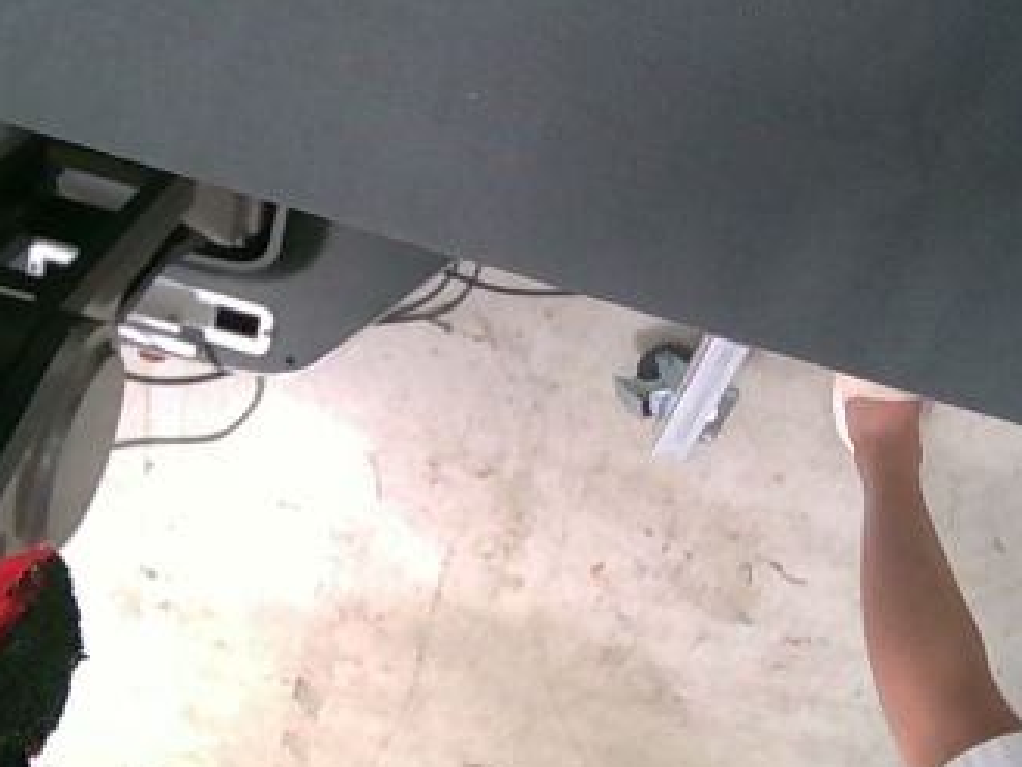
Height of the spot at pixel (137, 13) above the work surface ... 0 mm
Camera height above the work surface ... 200 mm
